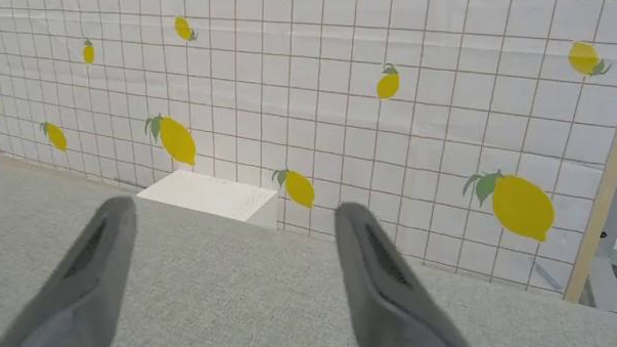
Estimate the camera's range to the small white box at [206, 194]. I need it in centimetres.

88.8 cm

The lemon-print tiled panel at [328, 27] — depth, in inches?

30.8 in

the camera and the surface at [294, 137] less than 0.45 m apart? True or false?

False

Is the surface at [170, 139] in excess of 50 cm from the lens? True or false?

True

